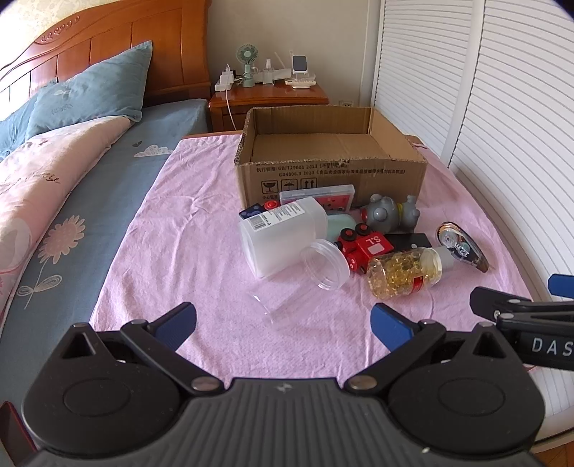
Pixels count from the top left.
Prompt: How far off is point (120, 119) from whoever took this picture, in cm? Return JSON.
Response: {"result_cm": 78}

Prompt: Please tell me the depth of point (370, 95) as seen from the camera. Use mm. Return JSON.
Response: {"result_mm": 1263}

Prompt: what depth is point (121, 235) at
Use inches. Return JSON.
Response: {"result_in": 18}

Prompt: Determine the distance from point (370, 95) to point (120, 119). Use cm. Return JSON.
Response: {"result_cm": 124}

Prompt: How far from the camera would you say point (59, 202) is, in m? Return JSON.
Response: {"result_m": 0.50}

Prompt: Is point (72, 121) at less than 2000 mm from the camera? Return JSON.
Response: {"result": true}

